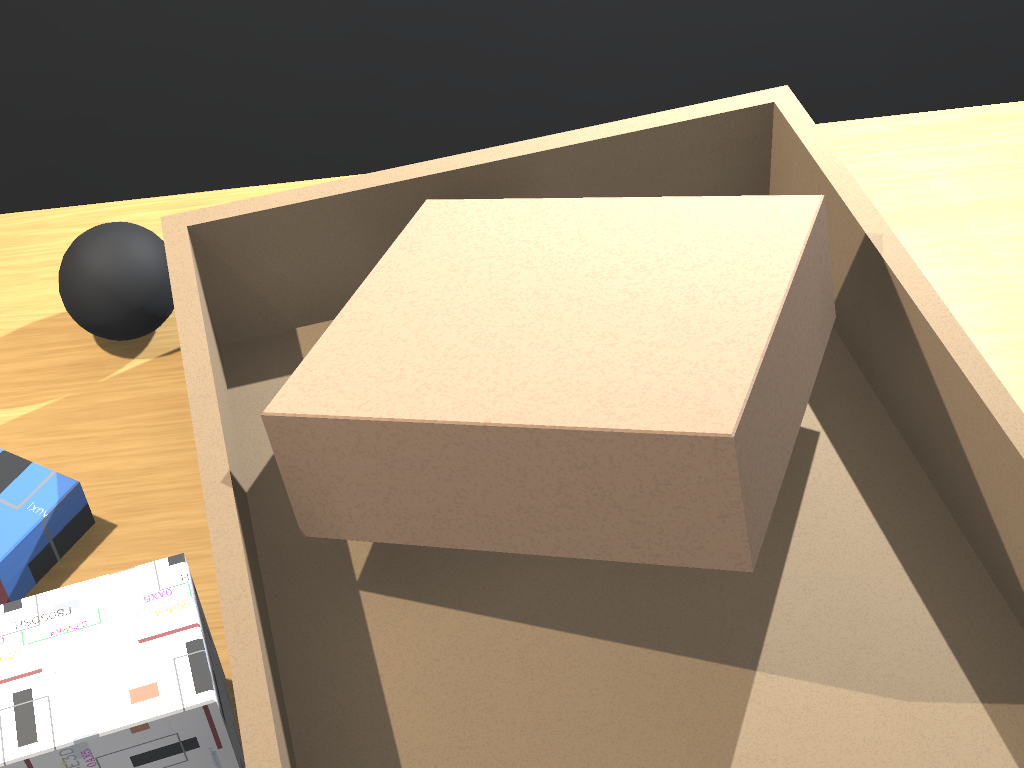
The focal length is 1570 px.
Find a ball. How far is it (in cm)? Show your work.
Pixel: (116, 281)
Opposite edges: (104, 223), (123, 340)
Size in pixels = √((123 − 104)² + (340 − 223)²) = 119 px
Actual size ≈ 5.6 cm
Depth = focal length × actual size ÷ size in pixels = 1570 × 5.6 ÷ 119 = 73.9 cm
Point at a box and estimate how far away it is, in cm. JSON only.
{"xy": [566, 380], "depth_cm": 56.5}
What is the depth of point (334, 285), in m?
0.744
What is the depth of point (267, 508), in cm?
67.1
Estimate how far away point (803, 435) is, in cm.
67.9
